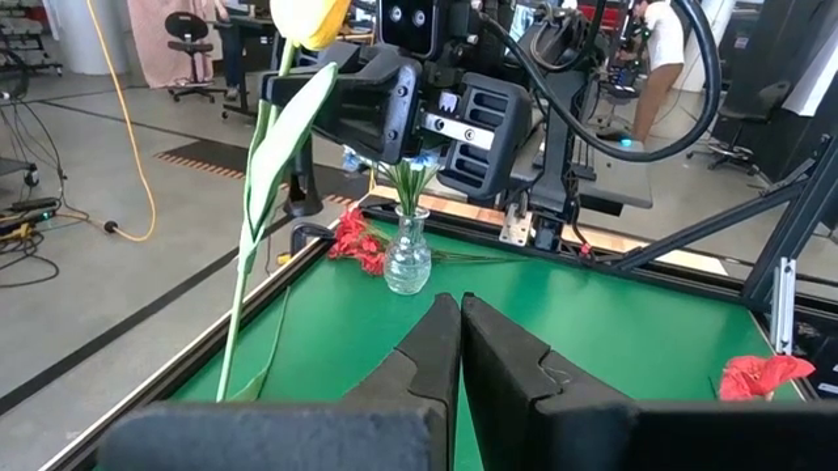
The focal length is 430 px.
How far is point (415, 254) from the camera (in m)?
0.640
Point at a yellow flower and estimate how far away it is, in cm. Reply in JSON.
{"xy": [301, 30], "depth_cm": 18.8}
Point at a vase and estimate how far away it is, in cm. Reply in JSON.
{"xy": [409, 253], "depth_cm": 63.6}
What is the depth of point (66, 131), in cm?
365.5
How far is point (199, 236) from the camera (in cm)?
242.7
